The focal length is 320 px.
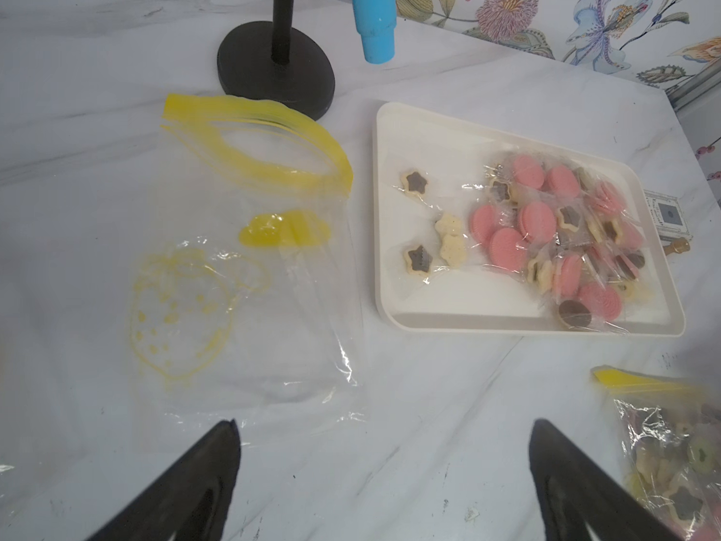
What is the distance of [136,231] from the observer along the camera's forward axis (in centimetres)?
25.2

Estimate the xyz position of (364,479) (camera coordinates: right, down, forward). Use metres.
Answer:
(0.004, 0.144, 0.247)

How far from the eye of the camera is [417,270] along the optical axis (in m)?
0.300

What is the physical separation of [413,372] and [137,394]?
0.197 m

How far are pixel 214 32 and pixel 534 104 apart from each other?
411 millimetres

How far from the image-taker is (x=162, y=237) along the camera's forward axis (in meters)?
0.256

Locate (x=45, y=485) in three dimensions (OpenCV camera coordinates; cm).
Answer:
(-17.8, 11.4, 20.4)

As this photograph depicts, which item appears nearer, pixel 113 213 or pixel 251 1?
pixel 113 213

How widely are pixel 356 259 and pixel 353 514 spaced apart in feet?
0.588

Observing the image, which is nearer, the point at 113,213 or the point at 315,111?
the point at 113,213

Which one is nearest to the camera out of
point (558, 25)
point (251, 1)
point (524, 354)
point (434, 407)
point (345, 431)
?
point (345, 431)

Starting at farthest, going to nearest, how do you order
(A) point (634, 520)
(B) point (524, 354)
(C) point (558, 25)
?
(C) point (558, 25)
(B) point (524, 354)
(A) point (634, 520)

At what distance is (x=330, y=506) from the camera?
0.776 feet

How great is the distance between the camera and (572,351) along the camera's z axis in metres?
0.331

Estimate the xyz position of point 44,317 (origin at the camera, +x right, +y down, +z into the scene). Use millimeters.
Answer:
(-200, 27, 225)

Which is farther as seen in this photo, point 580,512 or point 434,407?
point 434,407

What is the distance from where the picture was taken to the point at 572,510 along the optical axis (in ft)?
0.252

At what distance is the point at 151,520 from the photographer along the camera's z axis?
67 millimetres

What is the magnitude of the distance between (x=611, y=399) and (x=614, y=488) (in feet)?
1.140

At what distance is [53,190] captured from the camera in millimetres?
246

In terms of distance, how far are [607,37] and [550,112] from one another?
195 millimetres

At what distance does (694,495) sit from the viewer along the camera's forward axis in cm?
29.1

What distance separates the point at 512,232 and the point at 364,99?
209 millimetres
